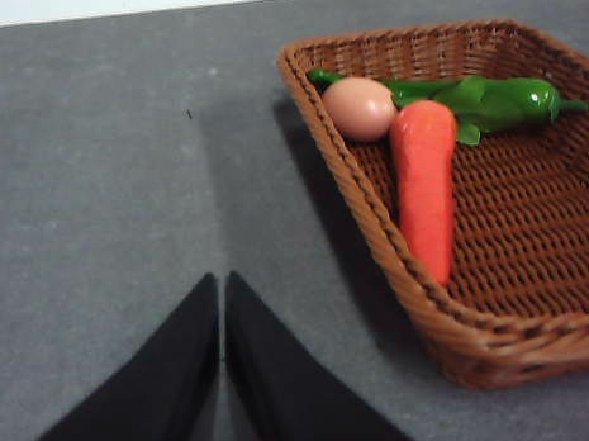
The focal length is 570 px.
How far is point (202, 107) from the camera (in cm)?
49.3
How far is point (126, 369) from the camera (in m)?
0.083
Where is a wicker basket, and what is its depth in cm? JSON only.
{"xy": [517, 264], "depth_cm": 29.6}
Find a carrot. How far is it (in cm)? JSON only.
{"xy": [423, 181], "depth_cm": 31.2}
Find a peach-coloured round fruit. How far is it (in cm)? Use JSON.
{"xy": [360, 109], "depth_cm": 38.2}
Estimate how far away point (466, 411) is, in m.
0.242
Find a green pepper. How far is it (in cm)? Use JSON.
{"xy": [490, 98], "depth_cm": 37.9}
